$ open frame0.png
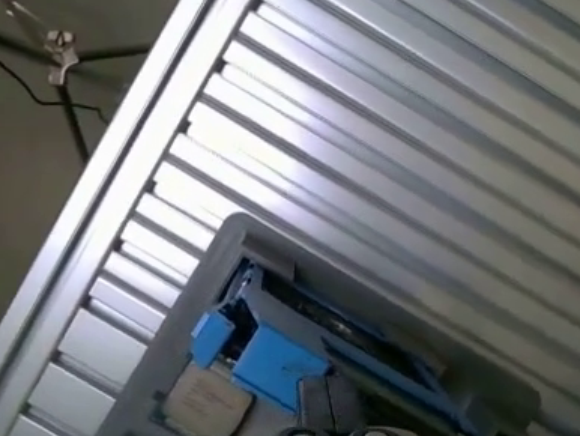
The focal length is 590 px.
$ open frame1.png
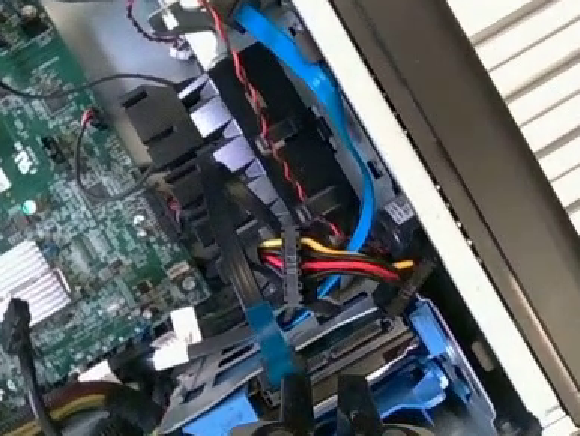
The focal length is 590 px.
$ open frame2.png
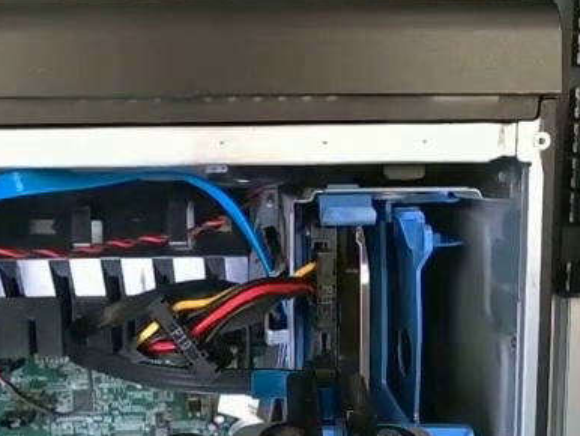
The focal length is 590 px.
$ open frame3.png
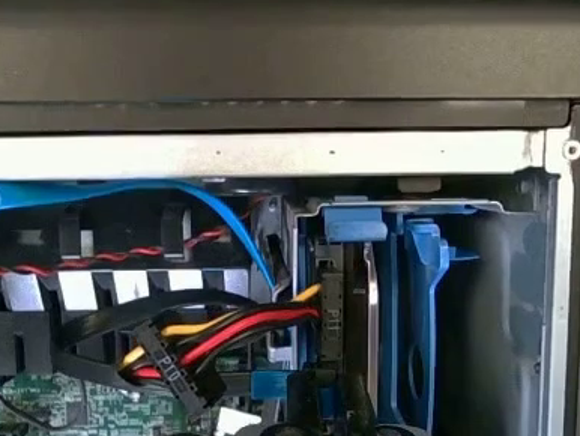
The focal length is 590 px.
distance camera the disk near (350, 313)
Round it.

The depth of the disk near (350, 313) is 17 centimetres.

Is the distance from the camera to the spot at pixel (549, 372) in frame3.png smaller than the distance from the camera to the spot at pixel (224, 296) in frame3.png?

yes

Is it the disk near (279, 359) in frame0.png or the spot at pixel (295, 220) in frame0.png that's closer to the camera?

The disk near (279, 359) in frame0.png and the spot at pixel (295, 220) in frame0.png differ in depth, and the closer of them is the disk near (279, 359) in frame0.png.

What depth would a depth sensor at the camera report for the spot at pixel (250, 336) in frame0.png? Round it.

The spot at pixel (250, 336) in frame0.png appears at a camera distance of 19 centimetres.

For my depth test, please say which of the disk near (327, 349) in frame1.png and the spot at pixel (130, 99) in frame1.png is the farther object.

From the camera's viewpoint, the farther of the disk near (327, 349) in frame1.png and the spot at pixel (130, 99) in frame1.png is the spot at pixel (130, 99) in frame1.png.

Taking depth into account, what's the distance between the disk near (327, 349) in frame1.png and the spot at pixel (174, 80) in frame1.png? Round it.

The distance of the disk near (327, 349) in frame1.png from the spot at pixel (174, 80) in frame1.png is about 20 centimetres.

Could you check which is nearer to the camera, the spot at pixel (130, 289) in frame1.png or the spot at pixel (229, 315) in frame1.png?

Out of the spot at pixel (130, 289) in frame1.png and the spot at pixel (229, 315) in frame1.png, closest to the camera is the spot at pixel (229, 315) in frame1.png.

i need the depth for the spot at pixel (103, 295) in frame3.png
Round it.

The spot at pixel (103, 295) in frame3.png lies at roughly 22 centimetres from the camera.

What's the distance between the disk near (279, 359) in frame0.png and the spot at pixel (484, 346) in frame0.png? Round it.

As the crow flies, the disk near (279, 359) in frame0.png to the spot at pixel (484, 346) in frame0.png is 21 centimetres.

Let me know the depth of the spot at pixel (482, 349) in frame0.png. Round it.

From where the picture was taken, the spot at pixel (482, 349) in frame0.png is about 36 centimetres away.

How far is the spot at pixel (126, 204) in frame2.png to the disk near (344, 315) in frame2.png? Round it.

A string stretched from the spot at pixel (126, 204) in frame2.png to the disk near (344, 315) in frame2.png would measure 10 centimetres.

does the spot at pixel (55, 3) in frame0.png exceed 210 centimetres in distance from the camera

no

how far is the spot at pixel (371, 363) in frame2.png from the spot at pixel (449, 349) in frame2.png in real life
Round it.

The segment joining the spot at pixel (449, 349) in frame2.png and the spot at pixel (371, 363) in frame2.png has a length of 4 centimetres.

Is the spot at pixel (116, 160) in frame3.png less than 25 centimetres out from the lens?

yes

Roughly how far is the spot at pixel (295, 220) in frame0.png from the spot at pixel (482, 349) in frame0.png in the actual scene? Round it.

The distance of the spot at pixel (295, 220) in frame0.png from the spot at pixel (482, 349) in frame0.png is about 14 centimetres.

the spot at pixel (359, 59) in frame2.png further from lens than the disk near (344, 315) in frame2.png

no

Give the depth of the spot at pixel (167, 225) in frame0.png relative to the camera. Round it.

As far as I can tell, the spot at pixel (167, 225) in frame0.png is 35 centimetres from the camera.

